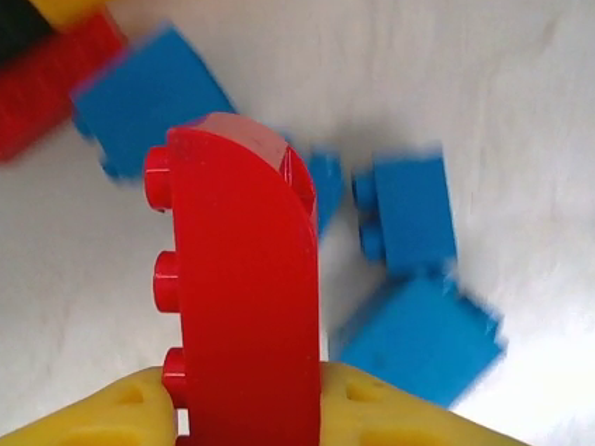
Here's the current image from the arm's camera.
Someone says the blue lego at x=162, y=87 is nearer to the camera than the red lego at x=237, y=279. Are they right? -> no
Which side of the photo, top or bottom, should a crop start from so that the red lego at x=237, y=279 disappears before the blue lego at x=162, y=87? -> bottom
